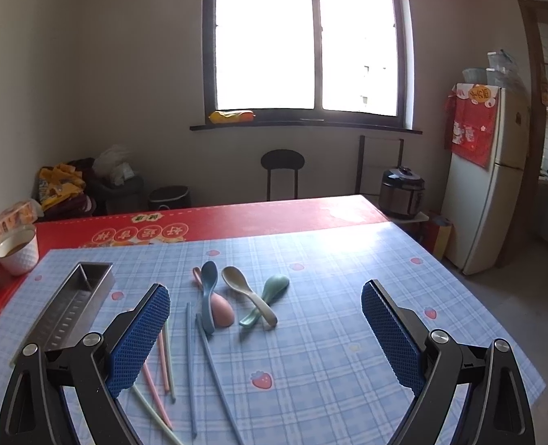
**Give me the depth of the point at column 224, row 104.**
1.38 m

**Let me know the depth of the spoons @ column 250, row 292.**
0.39 m

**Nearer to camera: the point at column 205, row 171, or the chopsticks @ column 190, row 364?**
The chopsticks @ column 190, row 364

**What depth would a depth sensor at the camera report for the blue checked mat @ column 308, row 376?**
0.27 m

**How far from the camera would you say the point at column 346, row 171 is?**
1.56 m

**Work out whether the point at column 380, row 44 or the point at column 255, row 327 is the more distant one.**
The point at column 380, row 44

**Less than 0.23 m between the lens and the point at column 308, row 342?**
Nope

